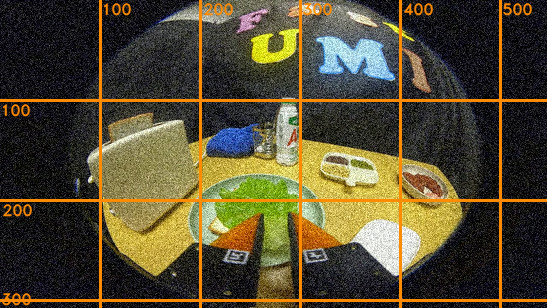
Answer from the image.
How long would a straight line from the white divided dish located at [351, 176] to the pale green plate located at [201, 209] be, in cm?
32.9 centimeters
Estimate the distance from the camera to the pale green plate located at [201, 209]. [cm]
18.9 centimeters
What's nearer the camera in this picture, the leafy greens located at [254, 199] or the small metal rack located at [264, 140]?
the leafy greens
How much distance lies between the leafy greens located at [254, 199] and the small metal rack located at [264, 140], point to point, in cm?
27.7 centimeters
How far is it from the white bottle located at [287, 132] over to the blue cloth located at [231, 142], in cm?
18.8 centimeters
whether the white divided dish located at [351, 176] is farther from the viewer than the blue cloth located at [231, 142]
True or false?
false
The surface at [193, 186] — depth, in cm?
25.5 centimeters
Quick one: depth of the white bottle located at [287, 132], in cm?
35.8 centimeters
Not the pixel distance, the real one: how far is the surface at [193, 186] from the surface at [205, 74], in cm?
106.3 centimeters
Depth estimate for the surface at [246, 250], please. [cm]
7.5 centimeters
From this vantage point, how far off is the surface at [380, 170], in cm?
36.2 centimeters
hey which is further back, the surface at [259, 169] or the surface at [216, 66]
the surface at [216, 66]
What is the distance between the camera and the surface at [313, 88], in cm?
57.7 centimeters
